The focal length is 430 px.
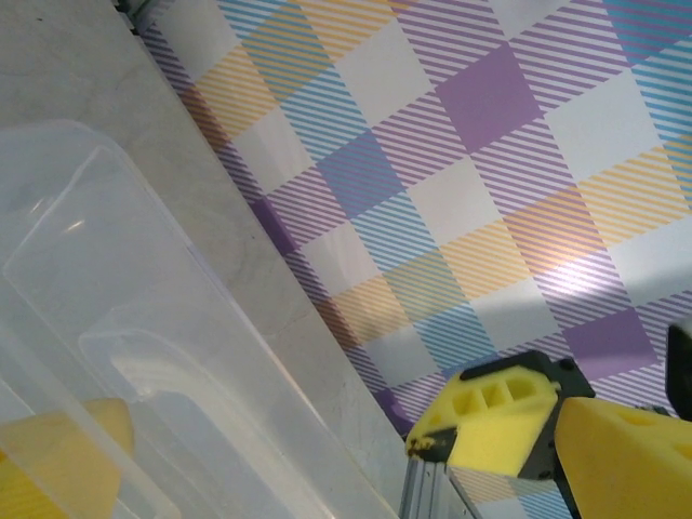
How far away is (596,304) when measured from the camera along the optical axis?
0.534 metres

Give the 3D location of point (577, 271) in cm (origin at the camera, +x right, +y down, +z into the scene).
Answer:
(29.7, 1.4, 52.5)

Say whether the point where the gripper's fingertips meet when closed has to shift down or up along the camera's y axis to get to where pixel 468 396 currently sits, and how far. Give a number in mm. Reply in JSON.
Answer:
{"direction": "down", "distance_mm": 23}

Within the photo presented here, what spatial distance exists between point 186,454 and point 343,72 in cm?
43.9

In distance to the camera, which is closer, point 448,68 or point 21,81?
point 21,81

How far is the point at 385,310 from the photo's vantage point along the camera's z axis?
621 millimetres

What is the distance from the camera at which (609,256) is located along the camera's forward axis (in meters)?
0.508

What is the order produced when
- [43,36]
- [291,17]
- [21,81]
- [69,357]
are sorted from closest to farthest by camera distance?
1. [69,357]
2. [21,81]
3. [43,36]
4. [291,17]

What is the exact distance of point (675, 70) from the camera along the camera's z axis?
1.388ft

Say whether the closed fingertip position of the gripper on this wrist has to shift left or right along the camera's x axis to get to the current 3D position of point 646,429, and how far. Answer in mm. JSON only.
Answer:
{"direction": "right", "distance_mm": 53}

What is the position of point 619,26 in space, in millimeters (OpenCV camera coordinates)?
(280, -235, 422)

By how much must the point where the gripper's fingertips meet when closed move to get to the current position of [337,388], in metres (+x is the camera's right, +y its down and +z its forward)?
(-0.003, 0.124, 0.436)

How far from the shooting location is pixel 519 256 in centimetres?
53.8

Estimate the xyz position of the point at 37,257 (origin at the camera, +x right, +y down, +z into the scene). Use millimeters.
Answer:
(-209, -2, 291)

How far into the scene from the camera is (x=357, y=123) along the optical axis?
0.531 metres

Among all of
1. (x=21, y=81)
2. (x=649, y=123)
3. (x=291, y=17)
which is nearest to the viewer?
(x=21, y=81)

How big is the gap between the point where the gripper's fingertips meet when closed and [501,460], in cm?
12.8

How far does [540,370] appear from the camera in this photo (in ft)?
0.584

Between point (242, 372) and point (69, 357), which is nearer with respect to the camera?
point (69, 357)

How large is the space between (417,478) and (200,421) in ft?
1.247

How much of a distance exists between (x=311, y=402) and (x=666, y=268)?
0.444 m

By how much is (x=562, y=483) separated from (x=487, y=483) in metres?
0.581

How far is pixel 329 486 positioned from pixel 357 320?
248 millimetres

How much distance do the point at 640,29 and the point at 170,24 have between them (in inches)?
21.30

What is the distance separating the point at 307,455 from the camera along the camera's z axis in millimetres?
434

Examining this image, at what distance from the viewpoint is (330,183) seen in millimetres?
570

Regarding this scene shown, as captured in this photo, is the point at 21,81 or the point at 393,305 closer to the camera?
the point at 21,81
